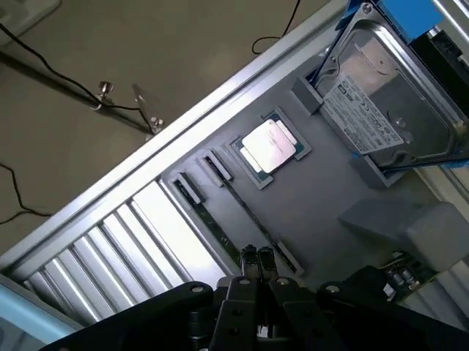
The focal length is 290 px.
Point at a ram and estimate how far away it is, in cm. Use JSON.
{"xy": [248, 213], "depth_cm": 28.7}
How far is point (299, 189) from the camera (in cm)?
28.6
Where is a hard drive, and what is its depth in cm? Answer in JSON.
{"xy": [388, 96], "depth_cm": 17.2}
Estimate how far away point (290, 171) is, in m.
0.287
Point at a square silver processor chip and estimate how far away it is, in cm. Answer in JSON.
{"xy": [270, 146], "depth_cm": 27.6}
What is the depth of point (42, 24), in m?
1.235
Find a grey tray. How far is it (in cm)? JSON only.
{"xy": [322, 198], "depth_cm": 28.5}
